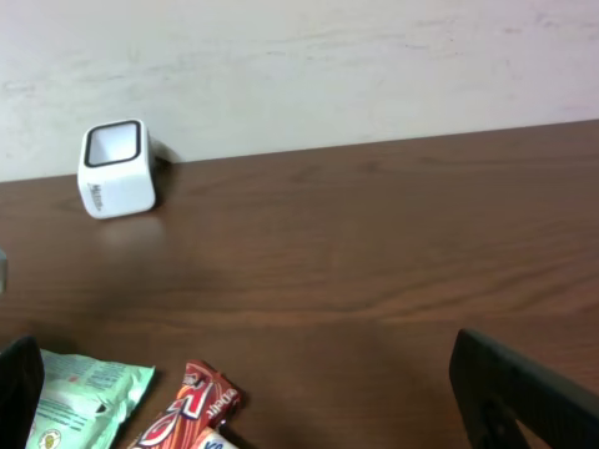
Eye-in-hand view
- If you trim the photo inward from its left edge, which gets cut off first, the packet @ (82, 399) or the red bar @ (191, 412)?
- The packet
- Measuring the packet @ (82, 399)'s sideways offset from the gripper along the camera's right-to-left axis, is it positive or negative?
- Positive
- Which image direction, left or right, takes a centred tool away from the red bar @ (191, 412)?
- Right
